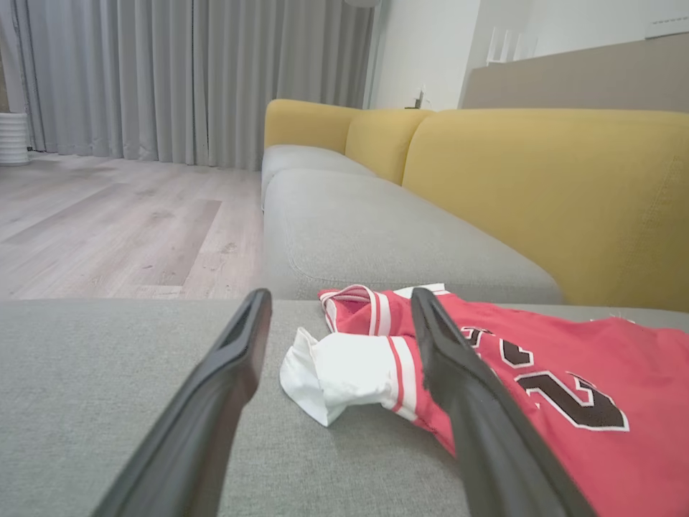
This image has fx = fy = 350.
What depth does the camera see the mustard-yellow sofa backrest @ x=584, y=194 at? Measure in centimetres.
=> About 70.8 centimetres.
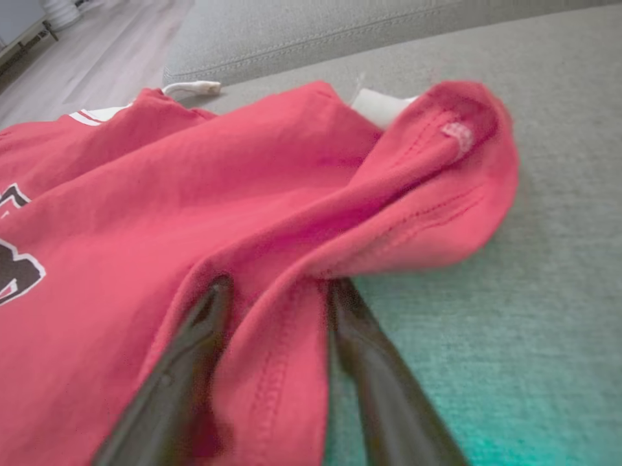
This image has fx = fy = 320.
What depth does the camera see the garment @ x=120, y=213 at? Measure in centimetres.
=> About 14.1 centimetres.
